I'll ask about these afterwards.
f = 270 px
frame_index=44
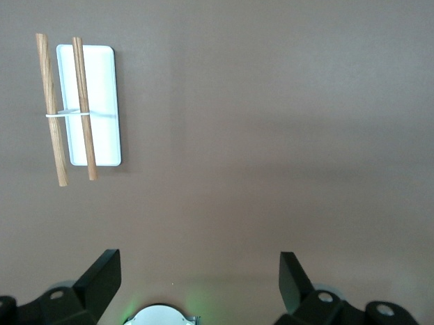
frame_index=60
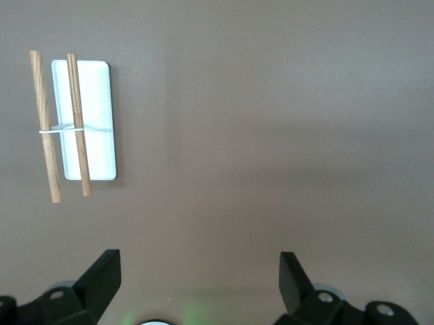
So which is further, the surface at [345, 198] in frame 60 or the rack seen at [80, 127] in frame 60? The surface at [345, 198] in frame 60
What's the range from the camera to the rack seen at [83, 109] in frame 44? About 0.454 m
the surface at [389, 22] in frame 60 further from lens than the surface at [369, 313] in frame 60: Yep
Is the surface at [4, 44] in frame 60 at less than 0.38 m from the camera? Nope
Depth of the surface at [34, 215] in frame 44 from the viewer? About 0.609 m
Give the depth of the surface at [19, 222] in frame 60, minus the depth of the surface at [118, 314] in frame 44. -0.104 m
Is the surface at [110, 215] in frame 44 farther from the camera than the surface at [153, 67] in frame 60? Yep
